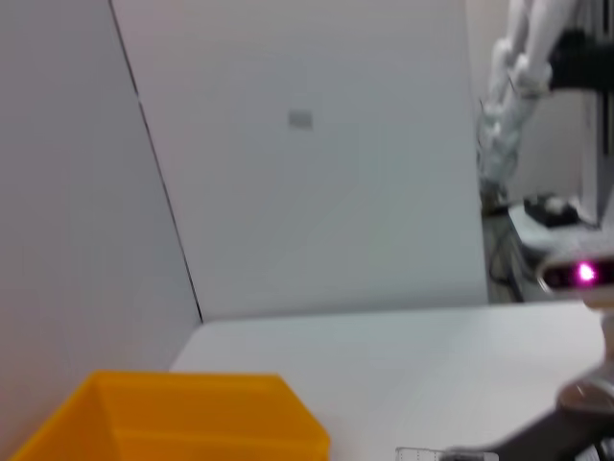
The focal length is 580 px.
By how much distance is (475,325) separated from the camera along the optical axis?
71.6 cm

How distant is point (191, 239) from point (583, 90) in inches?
59.54

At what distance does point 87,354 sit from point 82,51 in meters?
0.320

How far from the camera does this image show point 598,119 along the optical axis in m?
1.886

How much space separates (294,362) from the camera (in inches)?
28.09

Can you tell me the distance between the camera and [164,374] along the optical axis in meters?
0.517

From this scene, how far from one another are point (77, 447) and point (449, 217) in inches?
19.30

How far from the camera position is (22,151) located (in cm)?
52.6

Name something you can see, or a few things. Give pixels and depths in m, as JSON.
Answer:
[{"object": "bin", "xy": [172, 419], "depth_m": 0.525}]

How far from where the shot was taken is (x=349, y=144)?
2.365 ft

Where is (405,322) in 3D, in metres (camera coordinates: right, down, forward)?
(0.134, 0.114, 0.750)

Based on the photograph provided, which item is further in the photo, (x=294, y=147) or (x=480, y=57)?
(x=480, y=57)

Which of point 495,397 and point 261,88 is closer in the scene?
point 495,397

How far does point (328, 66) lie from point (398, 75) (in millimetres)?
82

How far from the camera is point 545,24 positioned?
1.671m

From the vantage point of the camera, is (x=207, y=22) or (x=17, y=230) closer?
(x=17, y=230)

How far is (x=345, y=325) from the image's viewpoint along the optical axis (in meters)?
0.770

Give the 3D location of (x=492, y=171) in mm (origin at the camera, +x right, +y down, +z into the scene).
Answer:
(622, -200, 1906)
